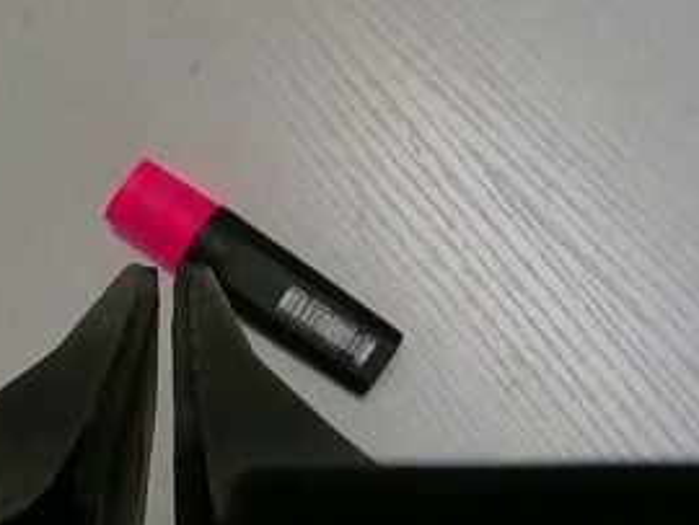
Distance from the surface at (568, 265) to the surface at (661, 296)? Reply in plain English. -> That's roughly 2.9 centimeters.
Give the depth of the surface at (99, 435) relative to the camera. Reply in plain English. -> Estimated at 8.7 centimeters.
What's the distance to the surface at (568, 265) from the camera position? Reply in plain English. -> Roughly 33.4 centimeters.
